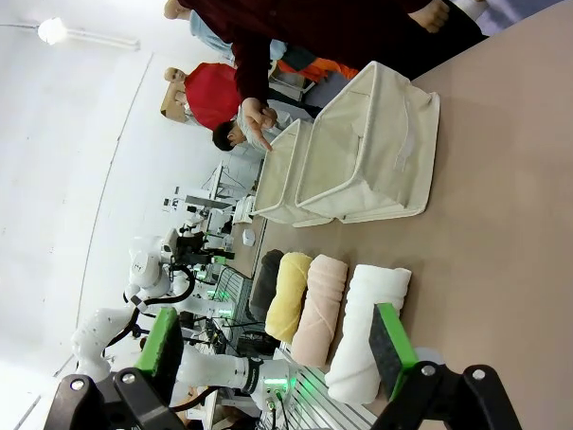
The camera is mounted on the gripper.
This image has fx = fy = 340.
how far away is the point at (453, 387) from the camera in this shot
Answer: Estimated at 8.6 cm.
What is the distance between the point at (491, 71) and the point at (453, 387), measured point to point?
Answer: approx 49.4 cm
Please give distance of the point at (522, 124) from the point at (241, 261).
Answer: About 213.3 cm, straight-line.
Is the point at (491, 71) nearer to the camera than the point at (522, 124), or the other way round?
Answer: The point at (522, 124) is nearer.
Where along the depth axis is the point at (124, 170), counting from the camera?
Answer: 478.9 cm or so.
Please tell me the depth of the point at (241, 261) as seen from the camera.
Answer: Roughly 235.0 cm.
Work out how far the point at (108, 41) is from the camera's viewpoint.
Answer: That's 451.7 cm.
